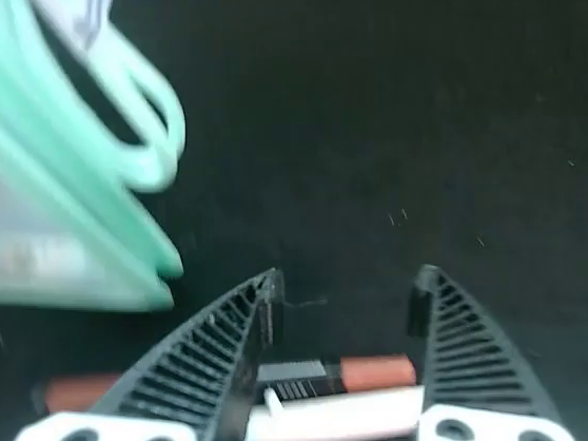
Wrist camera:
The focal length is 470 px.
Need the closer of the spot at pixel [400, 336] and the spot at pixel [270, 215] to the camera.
The spot at pixel [400, 336] sits closer.

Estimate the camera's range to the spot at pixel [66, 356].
I'd estimate 20.9 cm.

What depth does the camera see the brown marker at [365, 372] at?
Around 18.7 cm.

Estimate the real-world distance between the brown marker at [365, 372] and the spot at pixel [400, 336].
Around 2.1 cm, point to point.

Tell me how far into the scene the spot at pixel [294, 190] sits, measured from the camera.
Roughly 23.2 cm from the viewpoint.

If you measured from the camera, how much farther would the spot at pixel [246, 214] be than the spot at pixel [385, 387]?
The spot at pixel [246, 214] is 4.5 cm farther back.

